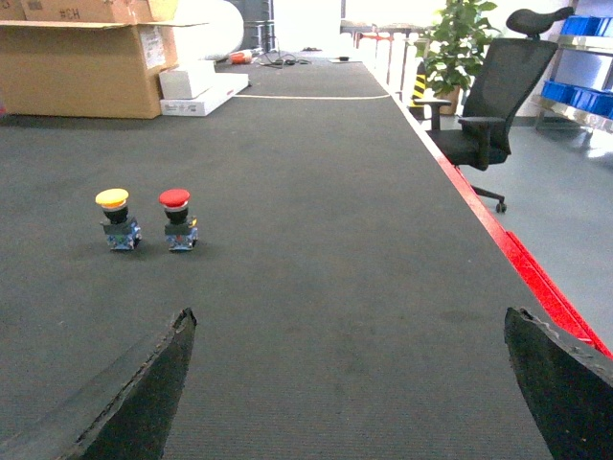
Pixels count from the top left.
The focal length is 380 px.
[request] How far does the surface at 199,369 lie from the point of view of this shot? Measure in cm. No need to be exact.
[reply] The surface at 199,369 is at a depth of 35 centimeters.
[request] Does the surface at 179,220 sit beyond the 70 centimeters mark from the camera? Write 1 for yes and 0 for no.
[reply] 0
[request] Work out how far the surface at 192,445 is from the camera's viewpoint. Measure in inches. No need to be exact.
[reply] The surface at 192,445 has a depth from the camera of 12 inches.
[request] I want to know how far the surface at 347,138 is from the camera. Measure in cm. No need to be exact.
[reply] Seen from the camera, the surface at 347,138 lies at a depth of 98 centimeters.
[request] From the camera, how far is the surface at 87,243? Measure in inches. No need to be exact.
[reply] The surface at 87,243 lies at roughly 21 inches from the camera.
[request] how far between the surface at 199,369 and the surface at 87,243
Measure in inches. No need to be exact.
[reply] The surface at 199,369 and the surface at 87,243 are 12 inches apart.
